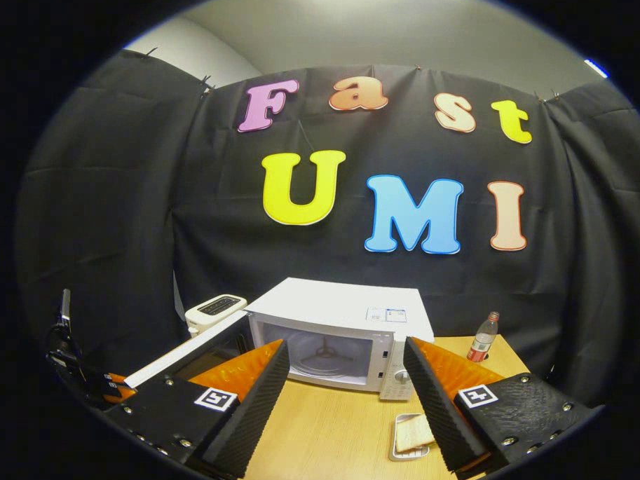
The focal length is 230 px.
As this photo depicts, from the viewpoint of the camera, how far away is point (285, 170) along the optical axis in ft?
2.574

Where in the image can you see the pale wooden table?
(329, 440)

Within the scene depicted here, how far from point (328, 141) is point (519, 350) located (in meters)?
1.262

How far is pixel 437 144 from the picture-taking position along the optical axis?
65.6cm

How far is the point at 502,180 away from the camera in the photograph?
601mm

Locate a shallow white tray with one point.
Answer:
(394,454)

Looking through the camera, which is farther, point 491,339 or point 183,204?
point 183,204

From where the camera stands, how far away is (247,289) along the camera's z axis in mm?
862

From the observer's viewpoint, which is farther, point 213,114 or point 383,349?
point 213,114

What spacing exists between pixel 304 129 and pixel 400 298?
29.17 inches

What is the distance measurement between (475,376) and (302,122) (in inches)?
36.37

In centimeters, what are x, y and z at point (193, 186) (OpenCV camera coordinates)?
(-58.9, -27.9, 88.9)

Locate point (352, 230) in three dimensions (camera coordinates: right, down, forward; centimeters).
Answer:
(11.1, -3.5, 75.3)

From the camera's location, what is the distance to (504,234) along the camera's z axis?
611 millimetres

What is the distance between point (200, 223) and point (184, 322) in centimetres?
51.7

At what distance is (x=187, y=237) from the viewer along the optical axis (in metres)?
0.910

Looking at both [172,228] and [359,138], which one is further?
[172,228]

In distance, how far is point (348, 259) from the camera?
764mm

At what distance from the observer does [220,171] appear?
84.9cm
